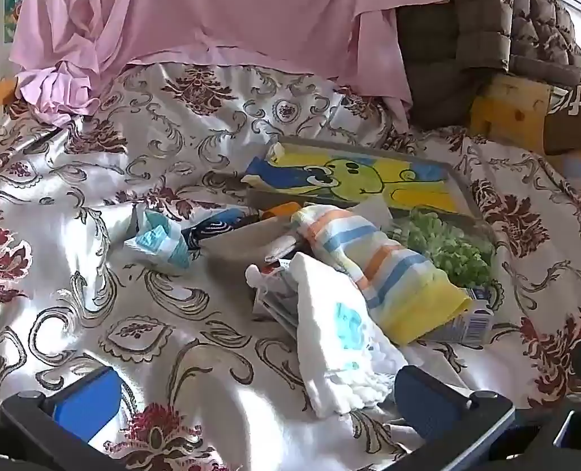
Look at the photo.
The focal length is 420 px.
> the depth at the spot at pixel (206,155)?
75.1 centimetres
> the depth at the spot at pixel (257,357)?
30.7 centimetres
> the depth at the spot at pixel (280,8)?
115.7 centimetres
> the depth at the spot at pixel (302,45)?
120.6 centimetres
